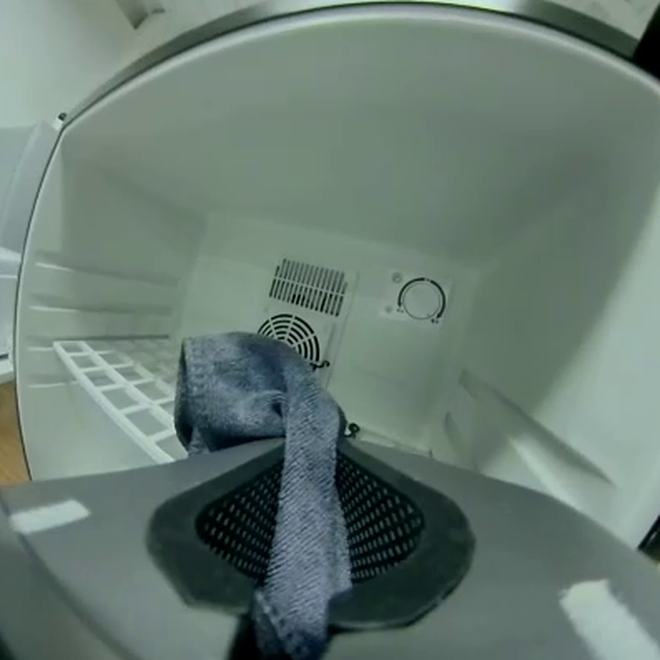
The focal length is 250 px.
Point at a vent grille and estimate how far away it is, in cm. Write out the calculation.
Location: (308, 286)
Edge pixels: (303, 308), (314, 266)
Apparent size = √((314 − 303)² + (308 − 266)²) = 43 px
Real size ≈ 4.8 cm
Depth = focal length × real size ÷ apparent size = 250 × 4.8 ÷ 43 = 27.9 cm
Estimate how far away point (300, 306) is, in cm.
27.8
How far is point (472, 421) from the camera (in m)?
0.14
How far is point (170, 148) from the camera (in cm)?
14.9
